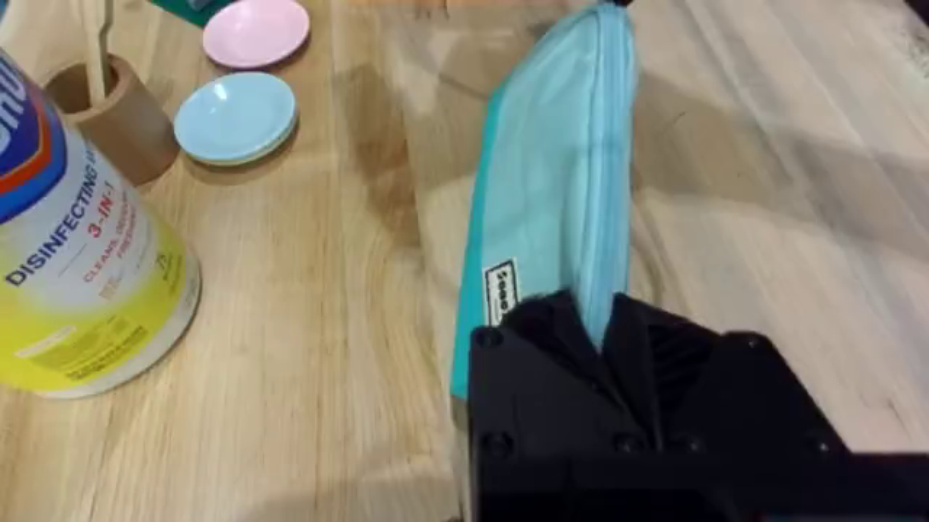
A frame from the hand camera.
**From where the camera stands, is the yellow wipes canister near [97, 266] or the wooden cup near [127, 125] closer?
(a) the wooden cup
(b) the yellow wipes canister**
b

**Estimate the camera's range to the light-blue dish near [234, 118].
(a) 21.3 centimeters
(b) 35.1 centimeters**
b

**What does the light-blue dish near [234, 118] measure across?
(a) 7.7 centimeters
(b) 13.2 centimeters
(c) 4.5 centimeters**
a

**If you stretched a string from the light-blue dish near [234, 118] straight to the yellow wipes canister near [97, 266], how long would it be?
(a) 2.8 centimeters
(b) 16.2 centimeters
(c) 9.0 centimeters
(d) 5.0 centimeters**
b

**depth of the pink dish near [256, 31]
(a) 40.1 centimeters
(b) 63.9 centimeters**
a

